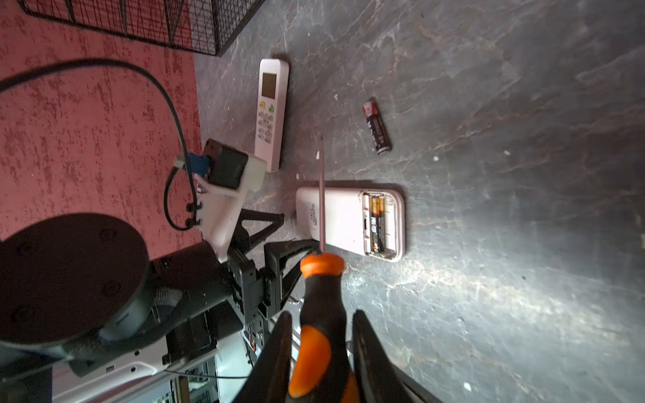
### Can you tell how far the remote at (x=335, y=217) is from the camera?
Around 21.7cm.

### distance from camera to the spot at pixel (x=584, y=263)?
I'd estimate 10.9cm.

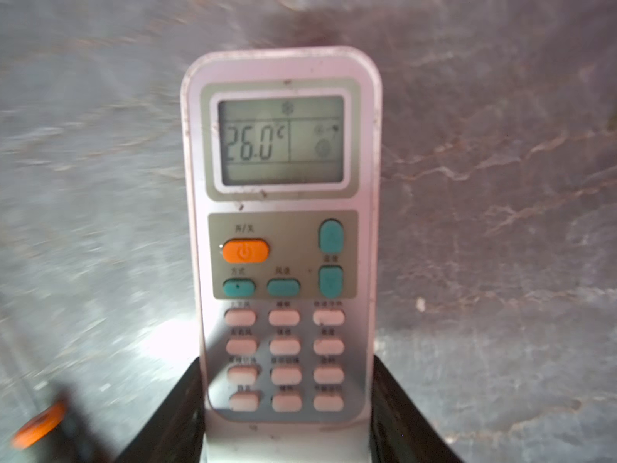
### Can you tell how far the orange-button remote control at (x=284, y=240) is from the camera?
Around 7.4cm.

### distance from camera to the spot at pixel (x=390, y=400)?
I'd estimate 7.7cm.

